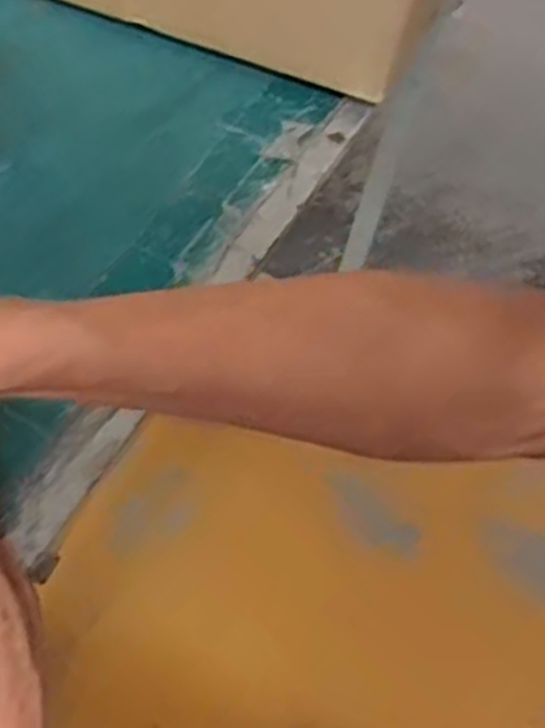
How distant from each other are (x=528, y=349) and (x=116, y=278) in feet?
0.771

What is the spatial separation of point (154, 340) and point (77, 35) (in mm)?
385

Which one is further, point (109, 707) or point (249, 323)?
point (109, 707)

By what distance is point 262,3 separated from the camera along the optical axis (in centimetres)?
58.9

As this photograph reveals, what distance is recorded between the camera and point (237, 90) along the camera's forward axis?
58.9 cm

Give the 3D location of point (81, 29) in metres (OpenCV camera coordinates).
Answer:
(-0.140, -0.247, 0.605)

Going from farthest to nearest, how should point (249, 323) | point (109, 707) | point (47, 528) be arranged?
point (109, 707)
point (47, 528)
point (249, 323)

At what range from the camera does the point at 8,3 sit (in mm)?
612

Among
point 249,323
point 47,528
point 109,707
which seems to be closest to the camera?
point 249,323

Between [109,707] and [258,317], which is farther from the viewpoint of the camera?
[109,707]

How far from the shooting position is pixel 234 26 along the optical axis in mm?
609

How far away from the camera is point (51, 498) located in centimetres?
39.5

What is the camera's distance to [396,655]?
1.096m

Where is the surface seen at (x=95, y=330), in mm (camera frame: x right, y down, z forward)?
(-63, -13, 306)

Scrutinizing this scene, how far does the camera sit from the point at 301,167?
55.7 cm

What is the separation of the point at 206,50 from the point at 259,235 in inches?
7.17

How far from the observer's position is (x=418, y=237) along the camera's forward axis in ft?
5.423

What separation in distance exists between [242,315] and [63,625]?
864 mm

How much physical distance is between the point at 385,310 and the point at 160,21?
385 mm

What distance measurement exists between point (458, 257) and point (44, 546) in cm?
138.5

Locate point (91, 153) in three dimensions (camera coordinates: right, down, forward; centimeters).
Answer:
(-11.7, -13.7, 54.4)

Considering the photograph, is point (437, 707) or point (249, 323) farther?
point (437, 707)

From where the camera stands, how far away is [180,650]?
42.72 inches
